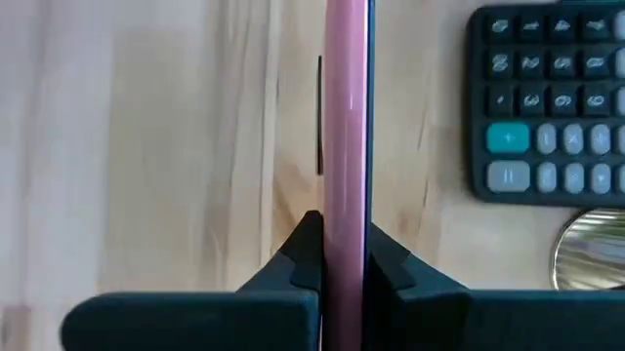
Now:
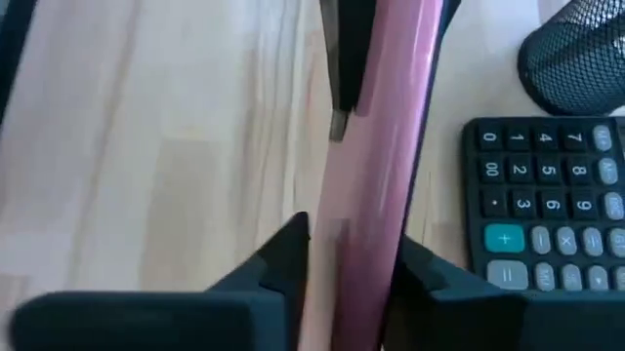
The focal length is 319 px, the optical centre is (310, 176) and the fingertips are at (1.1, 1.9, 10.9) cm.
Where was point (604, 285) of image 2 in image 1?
[606, 183]
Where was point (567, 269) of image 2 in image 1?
[571, 168]
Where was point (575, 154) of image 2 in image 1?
[591, 45]
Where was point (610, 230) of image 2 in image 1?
[620, 127]
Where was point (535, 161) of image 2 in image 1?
[548, 53]
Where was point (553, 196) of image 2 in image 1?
[564, 91]
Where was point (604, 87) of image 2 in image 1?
out of view
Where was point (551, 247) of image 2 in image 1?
[556, 146]
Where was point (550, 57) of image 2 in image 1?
out of view
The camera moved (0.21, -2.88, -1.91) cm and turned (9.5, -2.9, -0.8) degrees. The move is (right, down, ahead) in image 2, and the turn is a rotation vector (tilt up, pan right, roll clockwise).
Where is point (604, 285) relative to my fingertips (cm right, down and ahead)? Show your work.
In image 1: (606, 183)
Lens distortion: small
With the camera's turn undone = (606, 183) rotated by (-9.5, 2.9, 0.8) degrees = (643, 243)
Disparity in y = 243 - 285 = -42 px
Pixels from centre = 243 - 176 = 67 px
Depth = (focal length × move down - pixels from centre × move ahead) / disparity = (319 × (-2.88) - 67 × (-1.91)) / (-42) = (-918.72 - (-127.97)) / (-42) = -790.75 / (-42) = 18.8 cm
Right of the camera ≈ 17.6 cm
Down from the camera ≈ 6.5 cm
Offset = (right, down, depth) - fingertips = (17.6, 6.5, 18.8) - (1.1, 1.9, 10.9) = (16.5, 4.6, 7.9) cm
Between the fingers? no
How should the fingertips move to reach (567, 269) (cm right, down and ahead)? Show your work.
In image 1: (571, 168)
Lens distortion: small
With the camera's turn undone = (571, 168) rotated by (-9.5, 2.9, 0.8) degrees = (602, 226)
Disparity in y = 226 - 269 = -43 px
Pixels from centre = 226 - 176 = 50 px
Depth = (focal length × move down - pixels from centre × move ahead) / disparity = (319 × (-2.88) - 50 × (-1.91)) / (-43) = (-918.72 - (-95.5)) / (-43) = -823.22 / (-43) = 19.1 cm
Right of the camera ≈ 15.6 cm
Down from the camera ≈ 5.7 cm
Offset = (right, down, depth) - fingertips = (15.6, 5.7, 19.1) - (1.1, 1.9, 10.9) = (14.5, 3.8, 8.2) cm
Between the fingers? no
